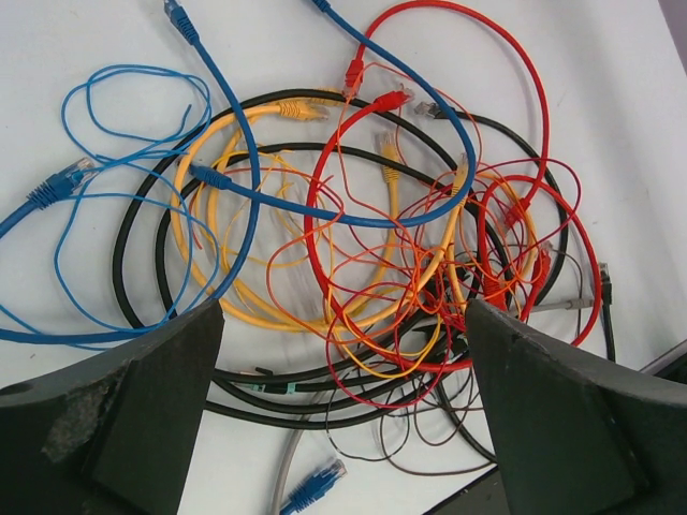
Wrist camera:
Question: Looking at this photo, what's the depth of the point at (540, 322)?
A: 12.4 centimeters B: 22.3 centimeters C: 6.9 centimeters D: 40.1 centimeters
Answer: D

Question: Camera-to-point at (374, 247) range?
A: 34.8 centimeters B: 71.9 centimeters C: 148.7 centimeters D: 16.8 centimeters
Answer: A

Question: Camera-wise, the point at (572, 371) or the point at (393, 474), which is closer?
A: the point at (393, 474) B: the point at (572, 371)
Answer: B

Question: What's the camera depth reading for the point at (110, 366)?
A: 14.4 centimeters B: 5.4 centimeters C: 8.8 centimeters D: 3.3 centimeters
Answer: C

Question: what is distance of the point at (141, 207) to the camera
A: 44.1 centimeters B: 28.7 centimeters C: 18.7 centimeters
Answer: B

